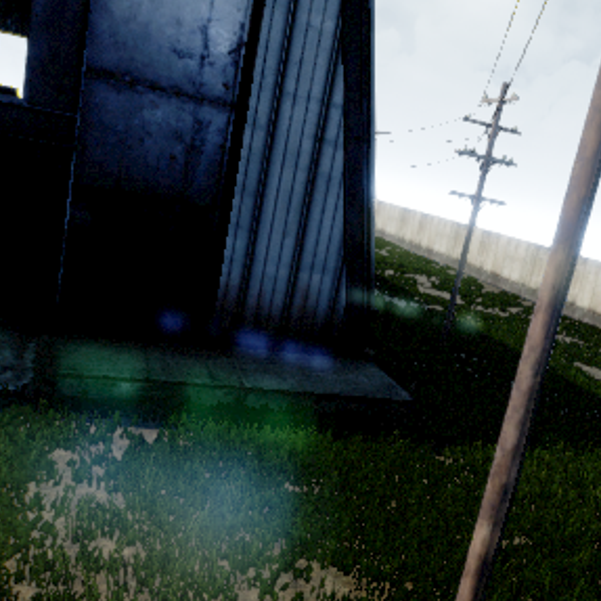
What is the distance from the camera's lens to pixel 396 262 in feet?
161

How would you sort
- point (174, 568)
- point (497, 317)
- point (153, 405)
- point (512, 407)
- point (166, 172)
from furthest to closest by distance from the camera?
1. point (497, 317)
2. point (166, 172)
3. point (153, 405)
4. point (174, 568)
5. point (512, 407)

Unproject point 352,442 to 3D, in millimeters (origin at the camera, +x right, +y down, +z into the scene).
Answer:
(1143, 3037, 14055)

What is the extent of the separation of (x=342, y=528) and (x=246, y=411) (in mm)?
4564

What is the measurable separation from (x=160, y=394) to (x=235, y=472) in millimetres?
3785

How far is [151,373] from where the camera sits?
1487 centimetres

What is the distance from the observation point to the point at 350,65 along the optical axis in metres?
17.5

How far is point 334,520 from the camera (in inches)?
426

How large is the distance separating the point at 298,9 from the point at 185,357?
8993 mm

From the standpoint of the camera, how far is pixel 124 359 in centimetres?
1550

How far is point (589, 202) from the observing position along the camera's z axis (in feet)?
15.8

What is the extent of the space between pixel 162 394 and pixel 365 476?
4789 mm

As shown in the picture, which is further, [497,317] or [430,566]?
[497,317]

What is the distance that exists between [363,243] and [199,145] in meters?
5.08

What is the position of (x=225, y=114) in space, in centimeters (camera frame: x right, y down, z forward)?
(-182, -459, 1694)

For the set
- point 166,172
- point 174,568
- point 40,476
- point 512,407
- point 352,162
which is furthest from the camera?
point 352,162

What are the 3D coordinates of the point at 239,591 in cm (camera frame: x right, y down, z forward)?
(-80, 396, 902)

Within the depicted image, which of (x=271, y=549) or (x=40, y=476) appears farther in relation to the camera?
(x=40, y=476)

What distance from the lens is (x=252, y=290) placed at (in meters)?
18.2

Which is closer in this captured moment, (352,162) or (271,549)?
(271,549)

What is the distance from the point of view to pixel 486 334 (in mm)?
28430

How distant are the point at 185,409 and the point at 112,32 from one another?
346 inches

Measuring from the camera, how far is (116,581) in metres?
8.48
